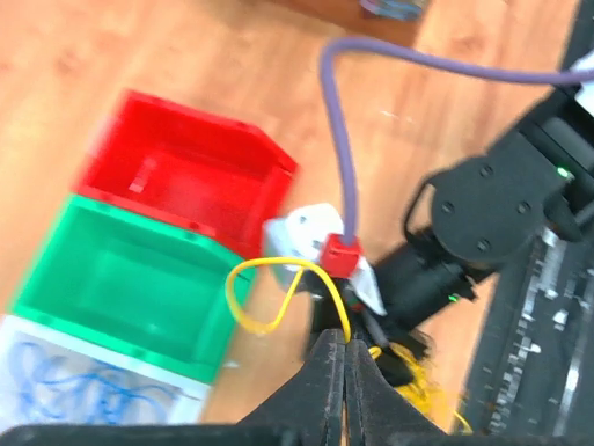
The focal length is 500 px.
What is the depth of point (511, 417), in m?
0.50
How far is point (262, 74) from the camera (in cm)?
59.4
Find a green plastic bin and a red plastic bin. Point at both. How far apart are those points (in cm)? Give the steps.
Green plastic bin: at (124, 286), depth ≈ 51.9 cm
Red plastic bin: at (189, 167), depth ≈ 55.6 cm
Offset in the image plane ≈ 14.4 cm
Depth offset = 55.6 - 51.9 = 3.7 cm
Straight-line distance = sqrt(offset in the image plane^2 + depth offset^2) = sqrt(14.4^2 + 3.7^2) = 14.9 cm
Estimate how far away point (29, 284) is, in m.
0.44
